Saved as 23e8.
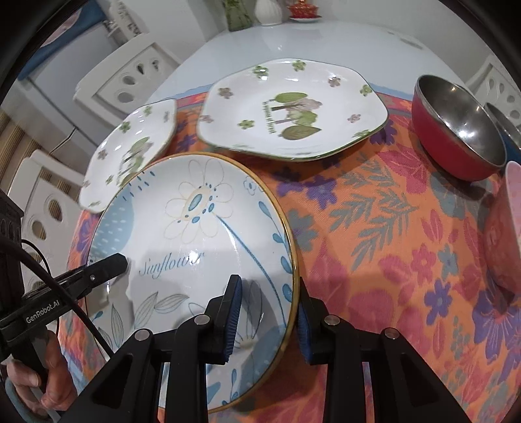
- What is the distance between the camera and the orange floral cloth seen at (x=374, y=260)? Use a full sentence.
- From where the picture was taken, the orange floral cloth seen at (x=374, y=260) is about 12.3 cm away.
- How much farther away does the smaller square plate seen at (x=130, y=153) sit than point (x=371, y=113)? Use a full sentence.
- The depth of the smaller square plate seen at (x=130, y=153) exceeds that of point (x=371, y=113) by 8.3 cm.
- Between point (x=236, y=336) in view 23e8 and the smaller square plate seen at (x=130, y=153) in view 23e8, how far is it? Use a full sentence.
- The vector from the smaller square plate seen at (x=130, y=153) in view 23e8 to point (x=236, y=336) in view 23e8 has a length of 27.5 cm.
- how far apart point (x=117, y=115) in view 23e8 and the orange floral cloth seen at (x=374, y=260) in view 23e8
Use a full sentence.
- The actual distance between point (x=117, y=115) in view 23e8 and the orange floral cloth seen at (x=374, y=260) in view 23e8 is close to 56.6 cm.
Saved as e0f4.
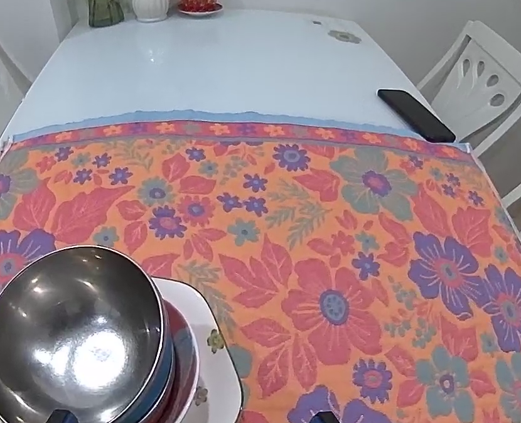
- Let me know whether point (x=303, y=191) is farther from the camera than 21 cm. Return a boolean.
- True
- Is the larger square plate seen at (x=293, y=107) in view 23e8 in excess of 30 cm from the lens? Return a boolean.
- False
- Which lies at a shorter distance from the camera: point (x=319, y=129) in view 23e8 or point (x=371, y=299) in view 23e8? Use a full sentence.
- For point (x=319, y=129) in view 23e8 versus point (x=371, y=299) in view 23e8, closer to the camera is point (x=371, y=299) in view 23e8.
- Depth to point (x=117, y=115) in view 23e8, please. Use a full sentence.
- In camera coordinates, point (x=117, y=115) in view 23e8 has a depth of 33.0 cm.
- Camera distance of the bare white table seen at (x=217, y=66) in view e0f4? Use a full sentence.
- Relative to the camera, the bare white table seen at (x=217, y=66) in view e0f4 sits at a depth of 70.4 cm.
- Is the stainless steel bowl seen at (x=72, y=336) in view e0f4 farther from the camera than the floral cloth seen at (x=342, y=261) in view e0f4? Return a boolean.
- False
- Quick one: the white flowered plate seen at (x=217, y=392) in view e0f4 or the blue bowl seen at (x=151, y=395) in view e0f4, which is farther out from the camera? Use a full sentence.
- Ranking the blue bowl seen at (x=151, y=395) in view e0f4 and the white flowered plate seen at (x=217, y=392) in view e0f4 by depth, the farther comes out as the white flowered plate.
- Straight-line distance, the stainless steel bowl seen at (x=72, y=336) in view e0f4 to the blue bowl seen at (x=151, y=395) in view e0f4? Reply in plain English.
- Straight-line distance, the stainless steel bowl seen at (x=72, y=336) in view e0f4 to the blue bowl seen at (x=151, y=395) in view e0f4: 6.5 cm.
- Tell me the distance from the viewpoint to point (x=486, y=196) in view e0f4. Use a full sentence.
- Looking through the camera, point (x=486, y=196) in view e0f4 is about 53.1 cm away.
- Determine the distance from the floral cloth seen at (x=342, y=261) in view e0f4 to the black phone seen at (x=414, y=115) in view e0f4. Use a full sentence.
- The Euclidean distance from the floral cloth seen at (x=342, y=261) in view e0f4 to the black phone seen at (x=414, y=115) in view e0f4 measures 39.7 cm.
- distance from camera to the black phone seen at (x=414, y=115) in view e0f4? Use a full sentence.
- The black phone seen at (x=414, y=115) in view e0f4 appears at a camera distance of 65.5 cm.
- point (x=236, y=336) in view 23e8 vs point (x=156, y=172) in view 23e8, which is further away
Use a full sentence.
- Checking point (x=236, y=336) in view 23e8 against point (x=156, y=172) in view 23e8, the farther from the camera turns out to be point (x=156, y=172) in view 23e8.
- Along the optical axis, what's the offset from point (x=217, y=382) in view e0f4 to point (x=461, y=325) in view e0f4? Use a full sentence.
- The front-to-back separation from point (x=217, y=382) in view e0f4 back to point (x=461, y=325) in view e0f4 is 11.4 cm.
